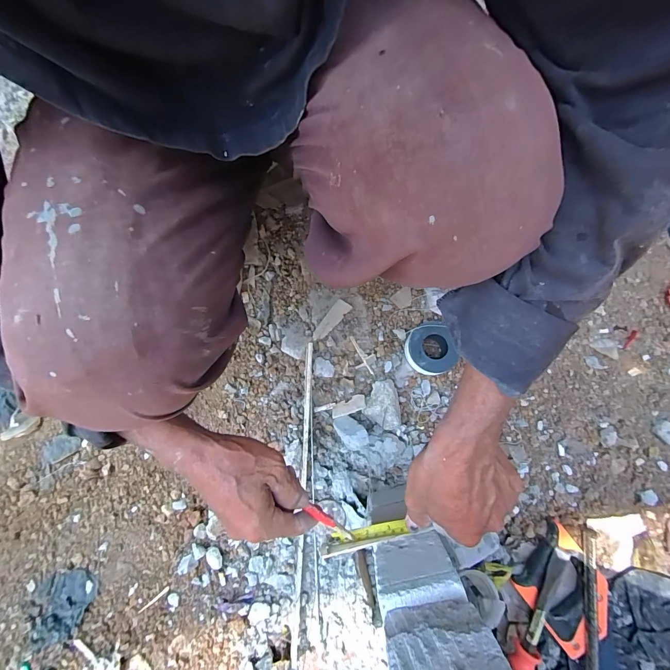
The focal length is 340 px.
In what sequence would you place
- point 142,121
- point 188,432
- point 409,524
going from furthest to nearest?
point 409,524 → point 188,432 → point 142,121

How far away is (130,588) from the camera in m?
0.511

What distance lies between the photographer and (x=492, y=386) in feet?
0.843

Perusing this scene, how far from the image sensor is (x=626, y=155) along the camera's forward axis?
16.4 cm

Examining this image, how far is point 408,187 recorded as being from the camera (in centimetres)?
15.8

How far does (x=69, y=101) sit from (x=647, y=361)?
30.22 inches

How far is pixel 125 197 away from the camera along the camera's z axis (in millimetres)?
218

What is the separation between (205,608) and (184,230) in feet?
1.890

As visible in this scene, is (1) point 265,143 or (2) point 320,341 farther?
(2) point 320,341

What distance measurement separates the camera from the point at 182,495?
0.548m

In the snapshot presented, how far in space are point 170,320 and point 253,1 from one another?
183mm

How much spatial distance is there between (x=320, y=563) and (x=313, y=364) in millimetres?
310

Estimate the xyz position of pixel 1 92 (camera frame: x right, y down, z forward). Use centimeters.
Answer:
(-36.1, -26.2, 36.4)

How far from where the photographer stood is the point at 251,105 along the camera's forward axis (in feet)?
0.838

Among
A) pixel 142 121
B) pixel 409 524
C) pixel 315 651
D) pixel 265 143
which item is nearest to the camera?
pixel 142 121

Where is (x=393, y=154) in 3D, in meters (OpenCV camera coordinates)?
(0.027, -0.084, 0.158)

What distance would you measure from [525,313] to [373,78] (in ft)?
0.553

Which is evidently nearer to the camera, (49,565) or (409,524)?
(409,524)

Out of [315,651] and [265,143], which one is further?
[315,651]

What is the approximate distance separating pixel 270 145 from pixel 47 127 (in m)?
0.156

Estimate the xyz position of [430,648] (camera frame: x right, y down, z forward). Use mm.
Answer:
(65, 213, 229)

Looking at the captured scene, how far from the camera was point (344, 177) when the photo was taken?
0.603ft

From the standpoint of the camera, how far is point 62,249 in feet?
0.632
